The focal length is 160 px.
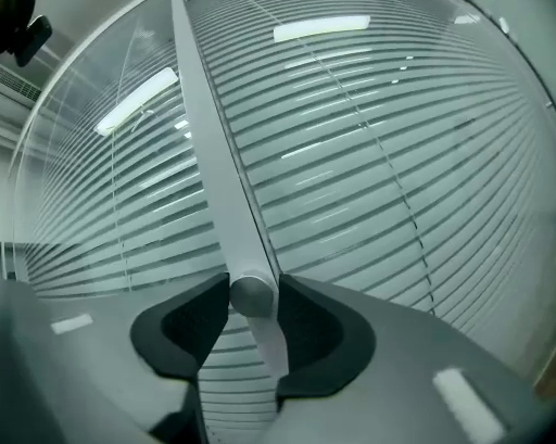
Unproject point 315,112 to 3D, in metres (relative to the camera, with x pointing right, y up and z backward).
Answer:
(0.043, 0.114, -0.150)

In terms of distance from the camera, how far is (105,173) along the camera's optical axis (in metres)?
0.171

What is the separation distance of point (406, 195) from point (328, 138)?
0.324 ft

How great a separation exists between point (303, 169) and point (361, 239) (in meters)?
0.085

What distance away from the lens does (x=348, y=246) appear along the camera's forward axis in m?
0.149

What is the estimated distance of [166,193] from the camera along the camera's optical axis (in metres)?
0.165

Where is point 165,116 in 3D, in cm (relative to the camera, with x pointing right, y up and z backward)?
(-15.4, 14.4, -16.5)

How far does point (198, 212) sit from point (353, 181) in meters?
0.161

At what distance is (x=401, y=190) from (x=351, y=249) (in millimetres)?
79

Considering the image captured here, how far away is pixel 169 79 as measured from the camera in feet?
0.541

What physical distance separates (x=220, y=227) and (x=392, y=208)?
160mm

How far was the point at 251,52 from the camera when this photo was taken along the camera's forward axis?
0.151 meters

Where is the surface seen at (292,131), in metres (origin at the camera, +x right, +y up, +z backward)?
(0.017, 0.091, -0.152)

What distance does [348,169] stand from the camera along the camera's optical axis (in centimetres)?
14.9

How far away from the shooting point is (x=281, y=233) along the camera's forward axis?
0.151 m

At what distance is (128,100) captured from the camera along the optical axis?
6.70 inches

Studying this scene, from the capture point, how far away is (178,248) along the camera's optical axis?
0.162 metres

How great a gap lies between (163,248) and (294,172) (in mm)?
170
